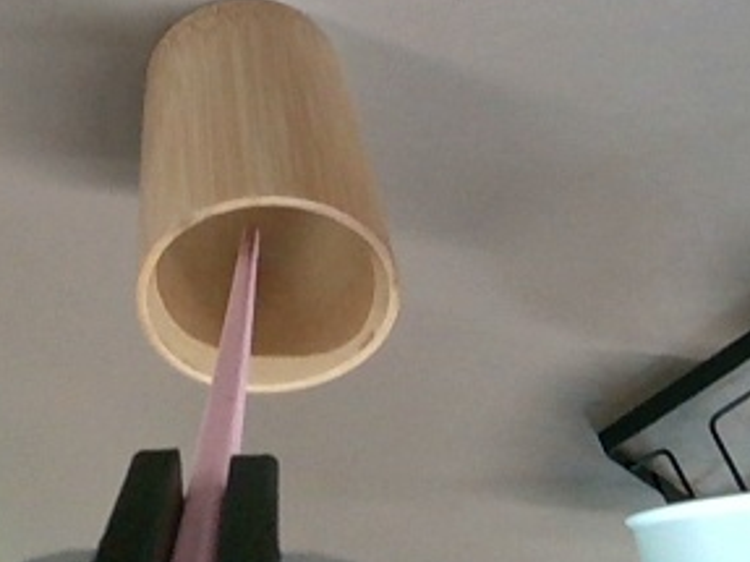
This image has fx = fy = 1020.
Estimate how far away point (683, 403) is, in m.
0.520
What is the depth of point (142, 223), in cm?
31.3
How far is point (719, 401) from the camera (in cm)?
52.4
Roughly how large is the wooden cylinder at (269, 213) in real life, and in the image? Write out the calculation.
Physical size: about 14.1 cm
Endpoints: (269, 1), (269, 388)
Size in the image = 388 - 1 = 387 px
